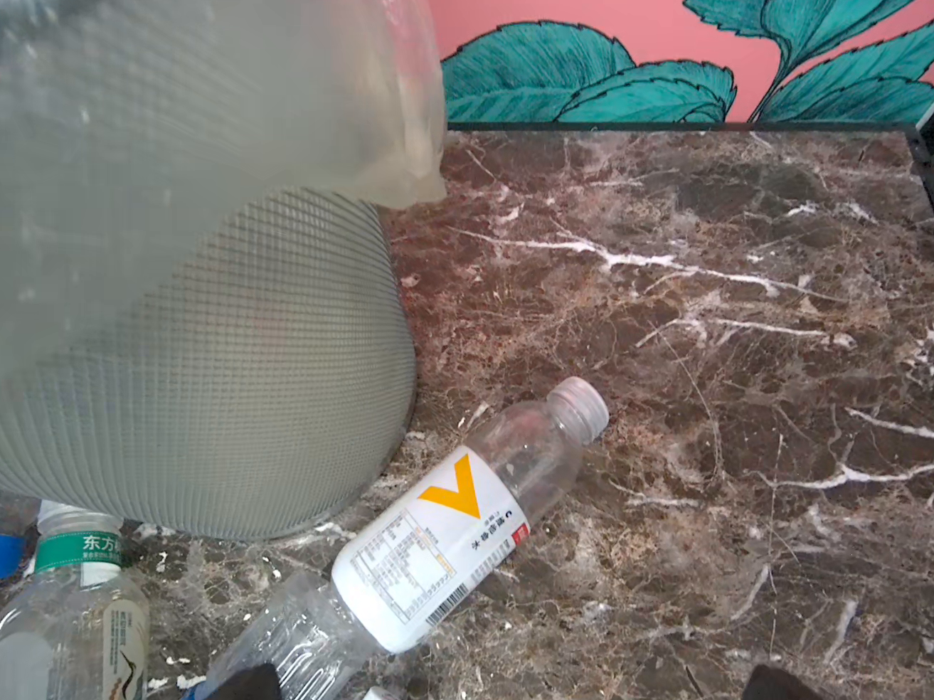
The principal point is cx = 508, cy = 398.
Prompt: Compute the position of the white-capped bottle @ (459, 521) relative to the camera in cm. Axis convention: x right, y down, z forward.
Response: -2.6, 5.1, 26.1

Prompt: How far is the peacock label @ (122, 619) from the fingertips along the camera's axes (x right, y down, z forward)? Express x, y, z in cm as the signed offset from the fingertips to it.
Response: -22.5, 5.7, 18.6

